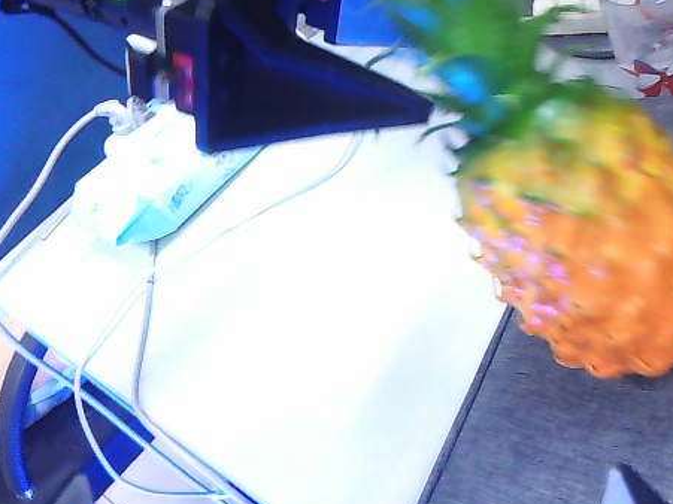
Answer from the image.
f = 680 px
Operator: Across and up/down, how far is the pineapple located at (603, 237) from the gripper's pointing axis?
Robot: right by 7.7 cm; down by 5.9 cm
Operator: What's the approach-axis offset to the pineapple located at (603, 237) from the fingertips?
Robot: about 15.0 cm
